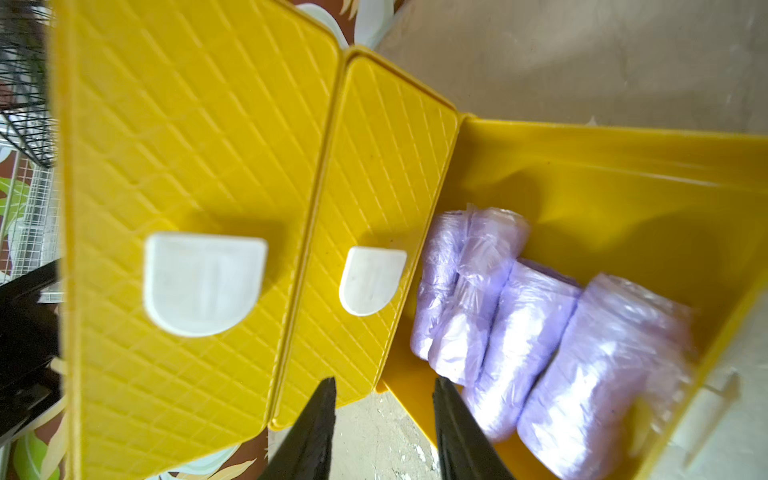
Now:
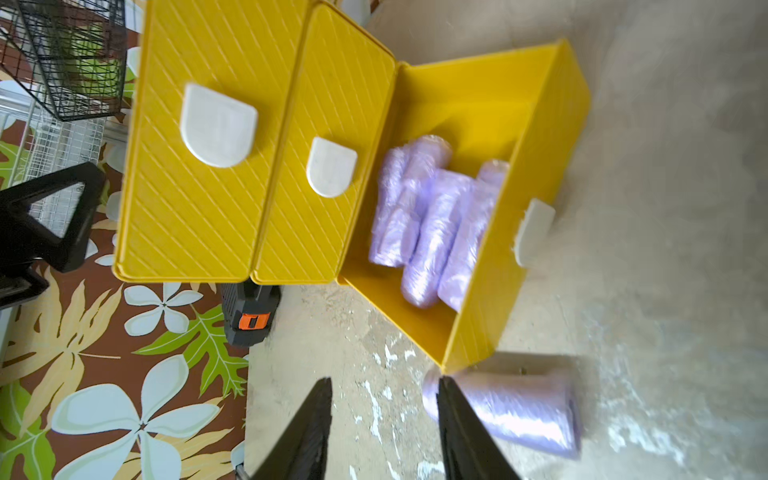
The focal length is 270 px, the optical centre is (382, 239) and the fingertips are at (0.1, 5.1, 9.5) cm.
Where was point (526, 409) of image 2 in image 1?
out of view
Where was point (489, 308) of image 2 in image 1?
out of view
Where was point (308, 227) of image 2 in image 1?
[340, 348]
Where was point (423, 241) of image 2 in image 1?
[494, 356]
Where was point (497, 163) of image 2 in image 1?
[627, 285]
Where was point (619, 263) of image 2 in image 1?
out of view
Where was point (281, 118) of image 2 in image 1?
[302, 234]
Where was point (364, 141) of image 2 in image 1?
[413, 228]
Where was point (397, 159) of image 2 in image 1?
[449, 228]
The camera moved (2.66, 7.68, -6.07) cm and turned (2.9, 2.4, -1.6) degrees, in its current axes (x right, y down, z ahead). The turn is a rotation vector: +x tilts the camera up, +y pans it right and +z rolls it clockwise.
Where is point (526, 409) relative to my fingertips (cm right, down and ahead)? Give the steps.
In image 1: out of view, so can't triangulate
Depth by eye ≈ 16.2 cm
Right of the camera ≈ 8.7 cm
Down from the camera ≈ 9.6 cm
Offset = (right, down, depth) - fingertips = (8.7, 9.6, 16.2) - (0.1, 5.1, 9.5) = (8.6, 4.5, 6.7) cm
Is that point where the fingertips would close? no
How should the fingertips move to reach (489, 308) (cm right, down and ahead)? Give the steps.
In image 1: out of view, so can't triangulate
Depth by eye ≈ 17.7 cm
Right of the camera ≈ 7.0 cm
Down from the camera ≈ 4.2 cm
Offset = (right, down, depth) - fingertips = (7.0, 4.2, 17.7) - (0.1, 5.1, 9.5) = (6.9, -0.9, 8.2) cm
Is that point where the fingertips would close? no
